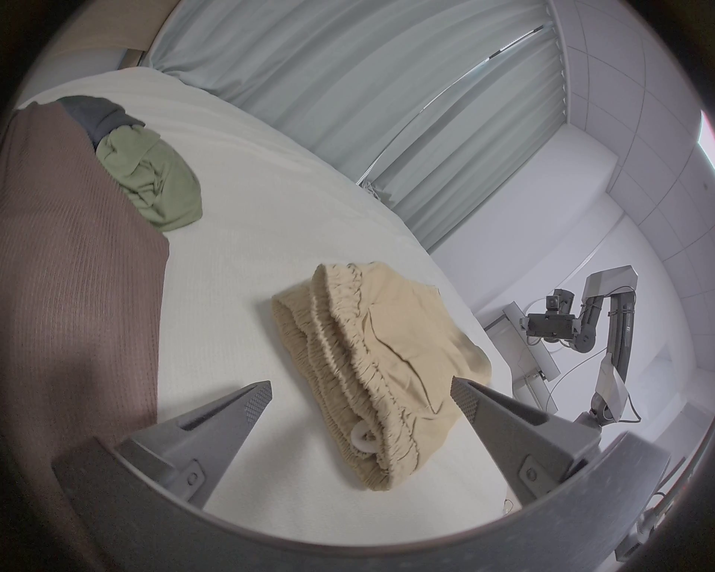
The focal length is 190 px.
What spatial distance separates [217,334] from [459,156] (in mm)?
1862

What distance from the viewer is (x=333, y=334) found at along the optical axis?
114 millimetres

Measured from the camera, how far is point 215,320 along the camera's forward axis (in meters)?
0.11

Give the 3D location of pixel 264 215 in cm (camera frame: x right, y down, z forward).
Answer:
(-11.7, -9.0, 22.3)

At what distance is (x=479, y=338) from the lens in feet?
2.26

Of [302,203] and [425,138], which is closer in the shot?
[302,203]

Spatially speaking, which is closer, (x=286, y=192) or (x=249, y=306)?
(x=249, y=306)

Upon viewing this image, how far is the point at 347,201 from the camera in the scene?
592mm

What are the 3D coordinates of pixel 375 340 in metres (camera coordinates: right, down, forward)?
(0.016, 0.049, 0.170)

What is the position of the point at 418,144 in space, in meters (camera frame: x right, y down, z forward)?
(0.427, -0.990, 1.127)

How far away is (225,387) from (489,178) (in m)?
2.34

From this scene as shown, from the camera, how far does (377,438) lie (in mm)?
95

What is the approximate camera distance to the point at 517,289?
6.321 ft

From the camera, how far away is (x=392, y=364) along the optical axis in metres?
0.15

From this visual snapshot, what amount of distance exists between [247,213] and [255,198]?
48 mm

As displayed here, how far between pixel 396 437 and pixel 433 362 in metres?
0.12

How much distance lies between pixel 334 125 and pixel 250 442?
1269 millimetres

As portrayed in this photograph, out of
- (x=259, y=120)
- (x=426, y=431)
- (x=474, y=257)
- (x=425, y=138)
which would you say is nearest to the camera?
(x=426, y=431)

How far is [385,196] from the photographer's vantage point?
1412 millimetres

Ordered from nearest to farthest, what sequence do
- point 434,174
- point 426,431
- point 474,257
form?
1. point 426,431
2. point 434,174
3. point 474,257

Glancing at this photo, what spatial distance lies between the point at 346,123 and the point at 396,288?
1121mm

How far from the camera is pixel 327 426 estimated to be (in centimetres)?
11.4
